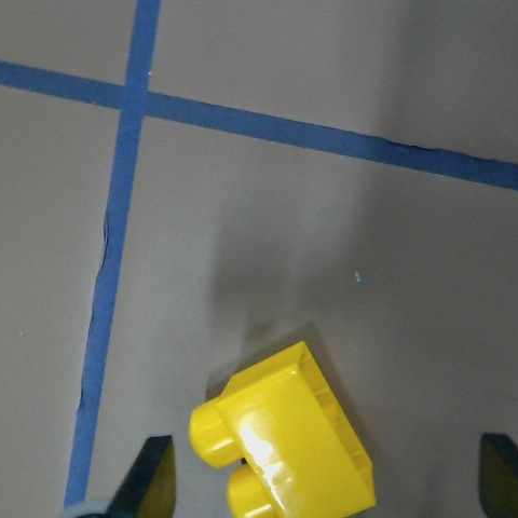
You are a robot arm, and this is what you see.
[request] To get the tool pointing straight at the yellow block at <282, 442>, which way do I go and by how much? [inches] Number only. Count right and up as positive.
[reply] [-0.6, -0.2]
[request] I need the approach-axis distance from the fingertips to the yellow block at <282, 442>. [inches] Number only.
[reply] 0.4
